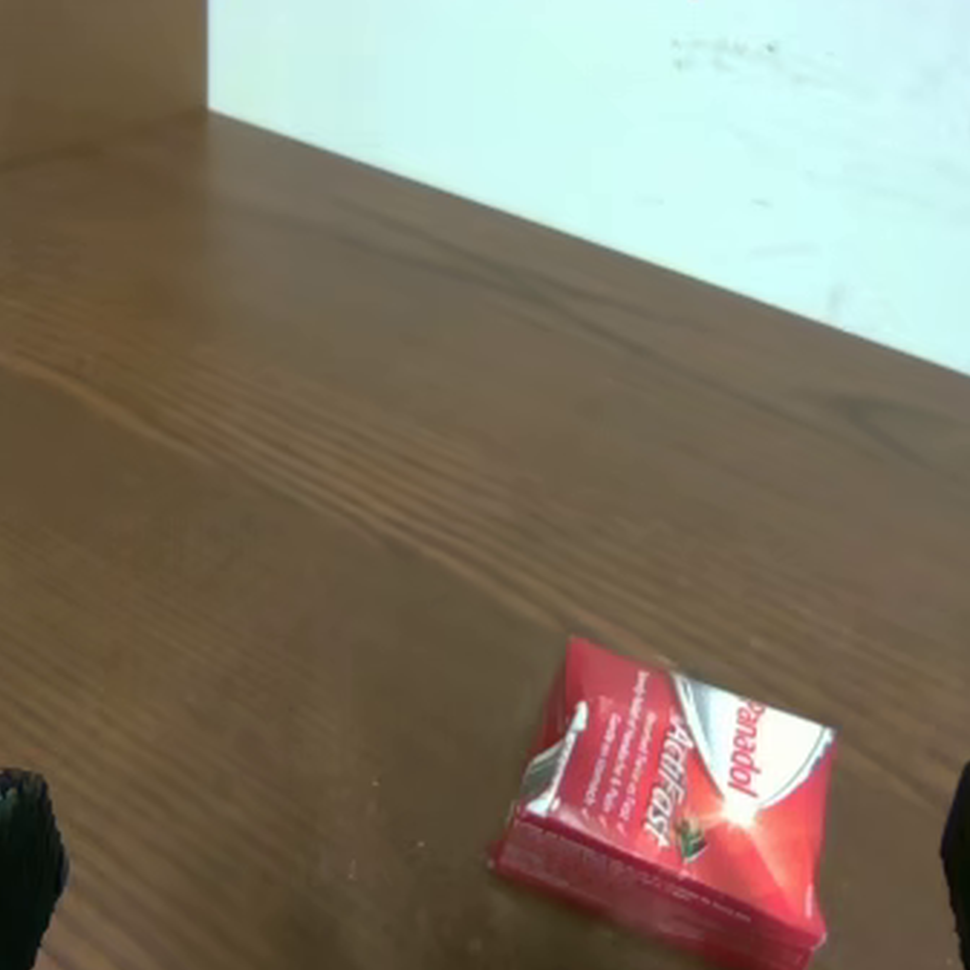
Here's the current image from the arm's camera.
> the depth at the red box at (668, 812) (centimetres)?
The red box at (668, 812) sits about 24.8 centimetres away.
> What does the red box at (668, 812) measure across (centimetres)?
About 7.8 centimetres.
